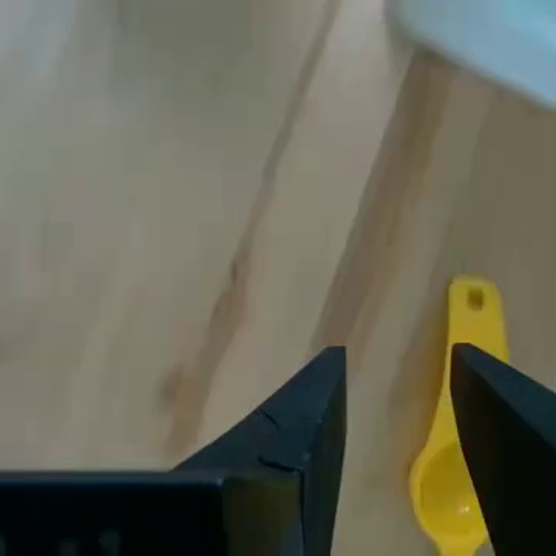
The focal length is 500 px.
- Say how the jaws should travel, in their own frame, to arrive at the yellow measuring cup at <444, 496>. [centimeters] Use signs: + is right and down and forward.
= +3.7, +13.3, +10.5
